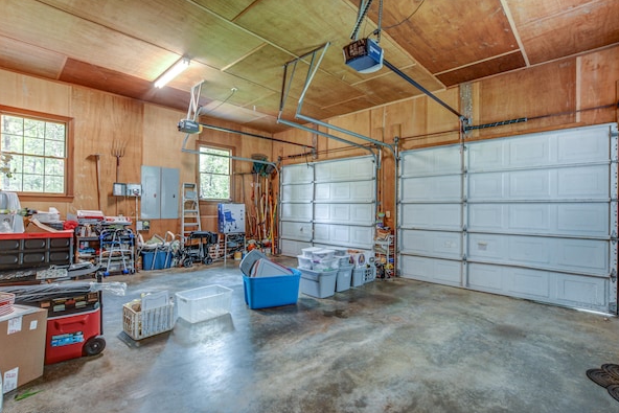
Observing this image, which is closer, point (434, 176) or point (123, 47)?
point (123, 47)

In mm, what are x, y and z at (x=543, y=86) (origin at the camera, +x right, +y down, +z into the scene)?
(3809, -1957, 4830)

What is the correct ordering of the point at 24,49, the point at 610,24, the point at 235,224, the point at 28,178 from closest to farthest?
the point at 610,24
the point at 24,49
the point at 28,178
the point at 235,224

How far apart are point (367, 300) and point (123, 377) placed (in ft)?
11.0

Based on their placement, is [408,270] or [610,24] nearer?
[610,24]

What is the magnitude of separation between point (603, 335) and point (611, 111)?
124 inches

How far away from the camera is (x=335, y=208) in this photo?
25.5 ft

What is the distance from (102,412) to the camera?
77.8 inches

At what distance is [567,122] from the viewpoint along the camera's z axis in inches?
182

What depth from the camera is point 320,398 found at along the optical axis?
7.17 ft

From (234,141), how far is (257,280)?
571 cm

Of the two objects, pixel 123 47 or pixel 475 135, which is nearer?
pixel 123 47

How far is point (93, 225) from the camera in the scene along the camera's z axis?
5780mm

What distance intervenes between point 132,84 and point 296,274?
516 cm

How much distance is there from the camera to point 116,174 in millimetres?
6523

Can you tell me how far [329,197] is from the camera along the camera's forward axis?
789 centimetres

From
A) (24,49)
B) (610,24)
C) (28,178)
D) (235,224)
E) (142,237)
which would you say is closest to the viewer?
(610,24)

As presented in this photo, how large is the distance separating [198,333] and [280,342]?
0.99 meters

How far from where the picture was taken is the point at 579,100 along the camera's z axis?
14.9ft

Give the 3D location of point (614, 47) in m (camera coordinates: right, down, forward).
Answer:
(4.40, -2.29, 4.30)

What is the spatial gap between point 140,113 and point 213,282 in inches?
175

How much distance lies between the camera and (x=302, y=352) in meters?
2.90

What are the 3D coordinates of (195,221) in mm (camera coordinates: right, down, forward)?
(-3079, 399, 7802)
